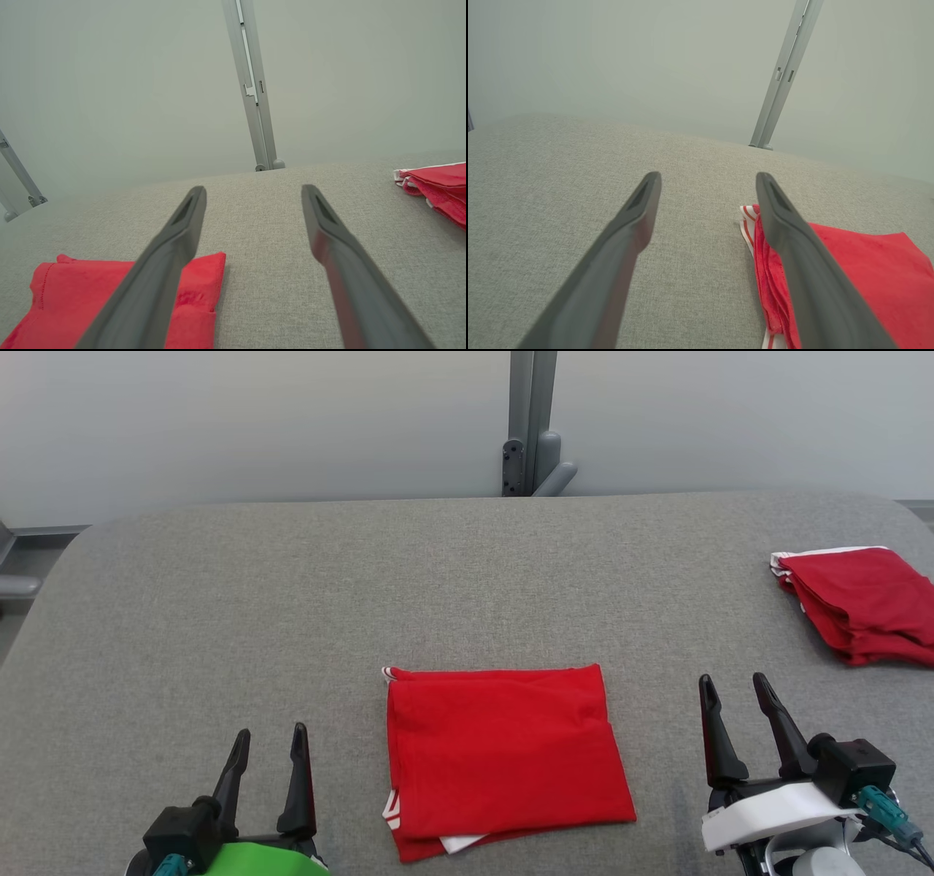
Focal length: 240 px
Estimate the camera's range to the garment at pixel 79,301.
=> 25 centimeters
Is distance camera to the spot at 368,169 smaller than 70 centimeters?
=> yep
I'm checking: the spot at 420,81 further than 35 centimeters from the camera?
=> yep
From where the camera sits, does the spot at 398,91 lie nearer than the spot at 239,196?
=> nope
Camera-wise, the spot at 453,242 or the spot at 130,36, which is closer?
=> the spot at 453,242
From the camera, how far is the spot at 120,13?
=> 67 centimeters
